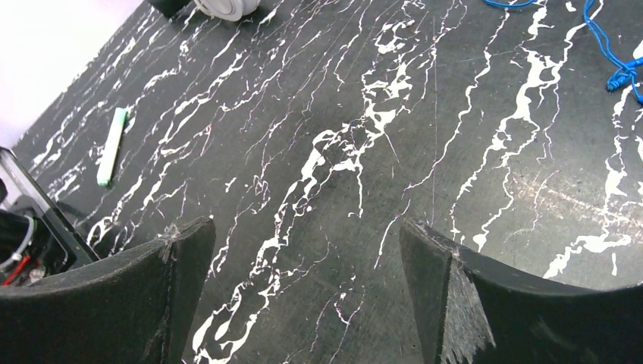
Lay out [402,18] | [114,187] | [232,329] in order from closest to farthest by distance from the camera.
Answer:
[232,329] < [402,18] < [114,187]

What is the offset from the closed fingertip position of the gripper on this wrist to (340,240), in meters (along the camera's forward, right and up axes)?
(0.087, 0.021, -0.022)

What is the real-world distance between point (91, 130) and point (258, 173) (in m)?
0.34

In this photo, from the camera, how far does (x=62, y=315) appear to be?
0.06 metres

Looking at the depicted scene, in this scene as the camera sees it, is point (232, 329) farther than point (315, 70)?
No

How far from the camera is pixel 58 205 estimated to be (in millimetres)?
414

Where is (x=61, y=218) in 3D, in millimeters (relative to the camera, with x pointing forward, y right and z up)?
(398, -320, -41)

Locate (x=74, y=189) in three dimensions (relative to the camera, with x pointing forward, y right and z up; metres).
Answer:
(0.416, -0.316, -0.005)

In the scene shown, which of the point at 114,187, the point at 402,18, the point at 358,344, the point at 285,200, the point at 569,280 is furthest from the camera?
the point at 114,187

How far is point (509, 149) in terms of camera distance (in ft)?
0.71

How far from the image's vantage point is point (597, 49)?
225 millimetres

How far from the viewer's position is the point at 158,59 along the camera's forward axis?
490 mm

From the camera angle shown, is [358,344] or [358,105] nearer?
[358,344]

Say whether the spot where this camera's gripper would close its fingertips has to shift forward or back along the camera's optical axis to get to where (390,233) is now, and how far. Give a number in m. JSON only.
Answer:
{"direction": "forward", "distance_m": 0.075}

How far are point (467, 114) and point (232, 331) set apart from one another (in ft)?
0.77

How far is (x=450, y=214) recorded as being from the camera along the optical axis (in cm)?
21.4

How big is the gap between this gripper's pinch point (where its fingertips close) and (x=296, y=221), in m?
0.11

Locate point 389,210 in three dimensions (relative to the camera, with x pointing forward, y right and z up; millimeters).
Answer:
(232, 47, -18)

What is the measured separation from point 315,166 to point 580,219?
18.1 cm

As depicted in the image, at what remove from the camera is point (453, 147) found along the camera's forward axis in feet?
0.77

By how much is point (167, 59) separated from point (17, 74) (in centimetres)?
30.0

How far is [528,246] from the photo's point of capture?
18.8 centimetres

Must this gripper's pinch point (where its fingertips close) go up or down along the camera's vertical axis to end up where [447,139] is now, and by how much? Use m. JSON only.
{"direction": "up", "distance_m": 0.051}

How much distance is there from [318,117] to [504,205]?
0.560 feet

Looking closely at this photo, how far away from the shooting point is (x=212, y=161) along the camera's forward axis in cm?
33.2

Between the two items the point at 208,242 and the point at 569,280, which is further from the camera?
the point at 569,280

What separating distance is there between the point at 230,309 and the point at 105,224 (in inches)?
8.15
